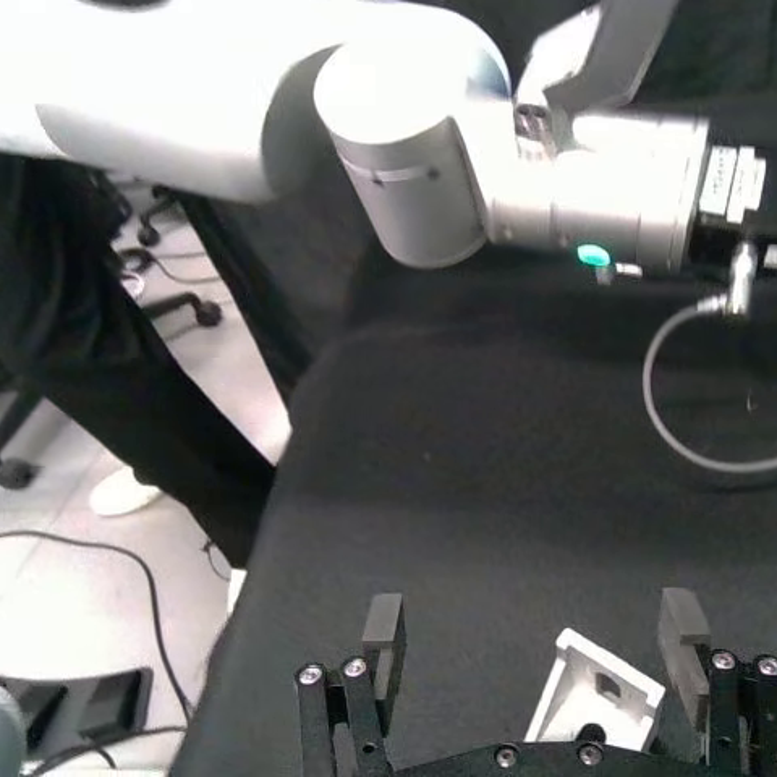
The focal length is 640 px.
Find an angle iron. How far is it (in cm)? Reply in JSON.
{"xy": [596, 693], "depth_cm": 21.3}
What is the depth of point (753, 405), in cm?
31.3
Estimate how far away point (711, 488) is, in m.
0.282
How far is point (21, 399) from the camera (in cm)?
137.5
